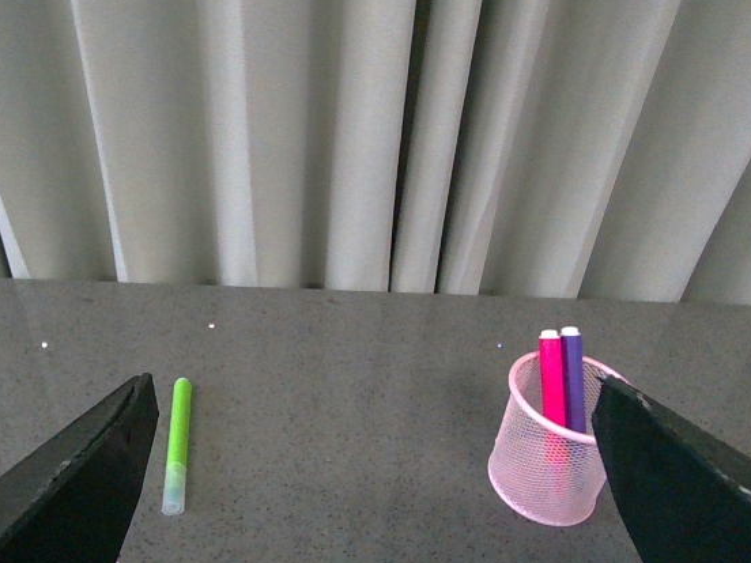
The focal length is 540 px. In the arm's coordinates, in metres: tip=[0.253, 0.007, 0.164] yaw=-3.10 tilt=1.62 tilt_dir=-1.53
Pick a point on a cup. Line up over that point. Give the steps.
Cup: pixel (551, 464)
Spot straight below the gripper: below the image
Offset right in the image: about 0.154 m
Offset up in the image: about 0.190 m
Image right, in the arm's axes = (cos(yaw), sin(yaw)) = (cos(-3.10), sin(-3.10)) = (-0.999, -0.042)
Image up, in the arm's axes = (-sin(yaw), cos(yaw)) = (0.042, -0.999)
Move = offset right * image right + offset up * image up = 0.154 * (-0.999, -0.042) + 0.190 * (0.042, -0.999) = (-0.146, -0.196) m
New position = tip + move = (0.253, 0.007) + (-0.146, -0.196) = (0.107, -0.189) m
Distance to move = sqrt((-0.146)^2 + (-0.196)^2) = 0.244 m
Lined up already (within 0.02 m)? 0.244 >= 0.02, so no
